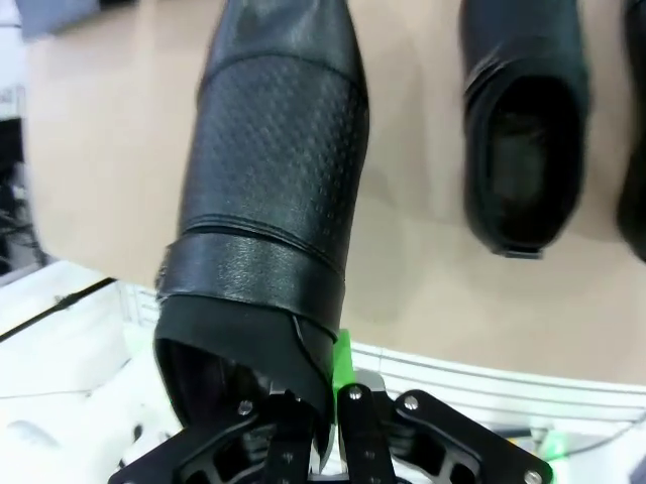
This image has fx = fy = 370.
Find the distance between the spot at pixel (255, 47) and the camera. 12.3 cm
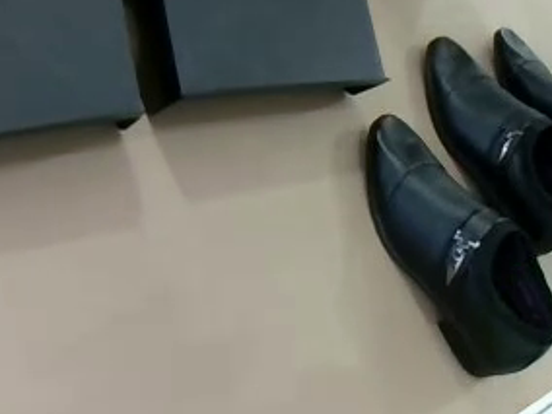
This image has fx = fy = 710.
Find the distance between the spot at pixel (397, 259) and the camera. 65.2 cm
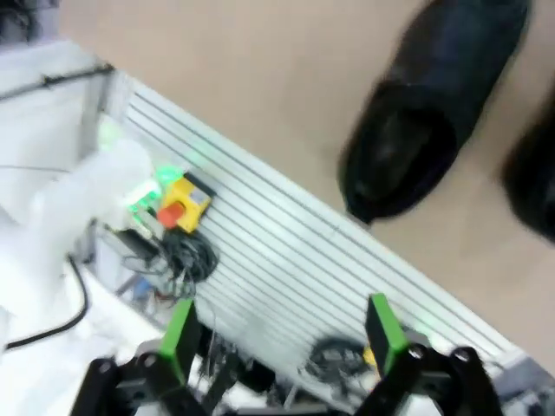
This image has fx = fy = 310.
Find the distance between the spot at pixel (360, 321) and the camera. 60.6 cm
